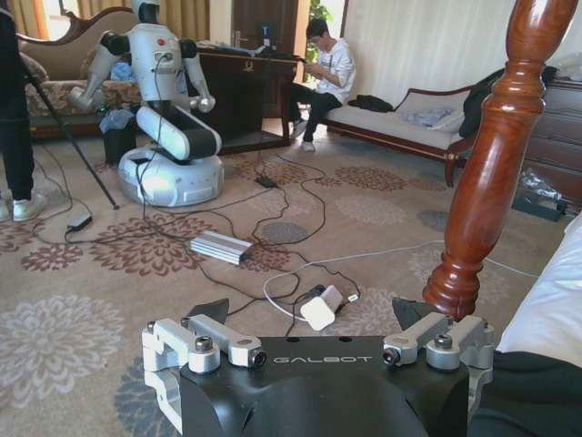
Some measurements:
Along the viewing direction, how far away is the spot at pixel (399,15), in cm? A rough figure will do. It's 359 cm away.
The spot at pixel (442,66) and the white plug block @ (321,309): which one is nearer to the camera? Closer: the white plug block @ (321,309)
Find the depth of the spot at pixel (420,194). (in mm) Around 2680 mm.
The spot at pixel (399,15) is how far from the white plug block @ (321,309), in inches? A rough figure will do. It's about 138 in.
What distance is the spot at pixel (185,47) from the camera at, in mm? 2068 mm or so.
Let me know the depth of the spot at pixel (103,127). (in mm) Estimated at 2379 mm.
